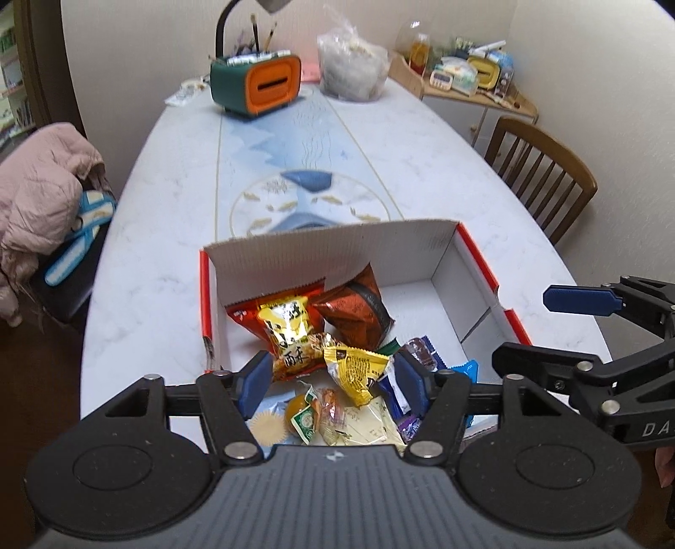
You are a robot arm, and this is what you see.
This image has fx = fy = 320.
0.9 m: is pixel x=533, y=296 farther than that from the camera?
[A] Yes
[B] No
B

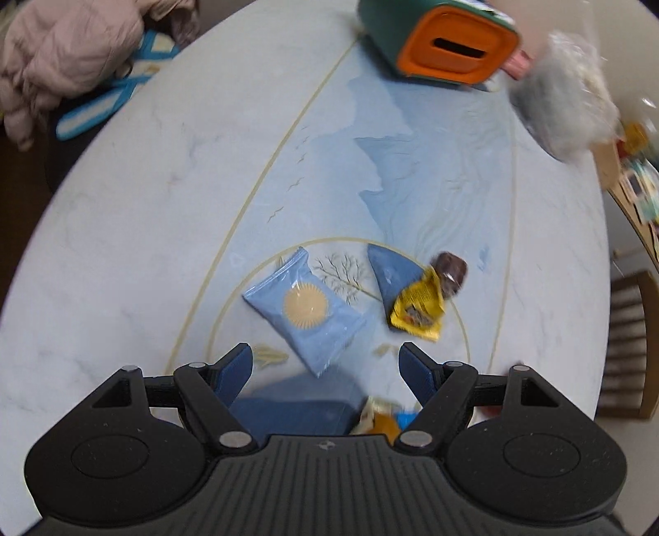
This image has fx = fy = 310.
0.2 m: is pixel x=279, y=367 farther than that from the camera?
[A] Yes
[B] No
A

